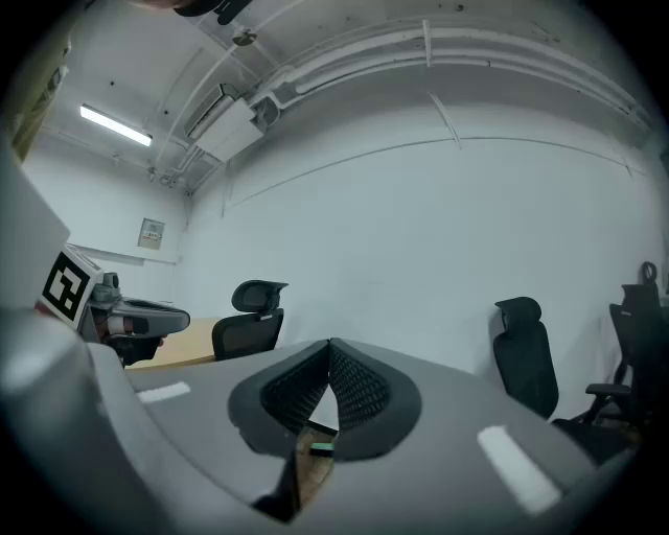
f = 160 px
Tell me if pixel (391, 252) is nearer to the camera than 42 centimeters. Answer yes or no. no
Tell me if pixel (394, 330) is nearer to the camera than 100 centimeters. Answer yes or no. yes
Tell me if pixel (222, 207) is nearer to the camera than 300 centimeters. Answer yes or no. yes
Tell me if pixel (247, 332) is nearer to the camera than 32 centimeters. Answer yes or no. no
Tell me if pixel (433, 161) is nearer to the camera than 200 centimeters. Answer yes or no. yes
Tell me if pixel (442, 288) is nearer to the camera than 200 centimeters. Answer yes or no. yes
